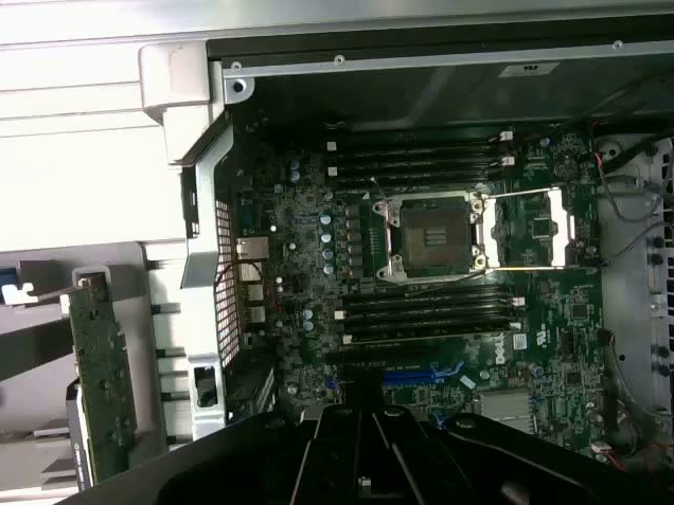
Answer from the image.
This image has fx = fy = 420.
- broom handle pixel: Can't see any broom handle
- can see the motherboard: Yes
- point 636,132 camera range: 373 millimeters
- bare processor socket pixel: 435,236
- point-to-point distance point 627,125–point 250,309: 365 millimeters
